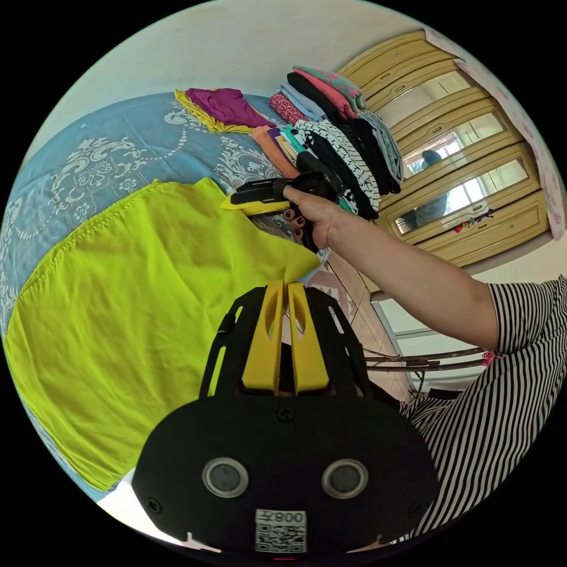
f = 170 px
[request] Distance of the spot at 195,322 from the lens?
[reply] 14.5 inches
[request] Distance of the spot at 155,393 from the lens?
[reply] 10.4 inches
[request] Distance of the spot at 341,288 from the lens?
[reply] 89.9 inches
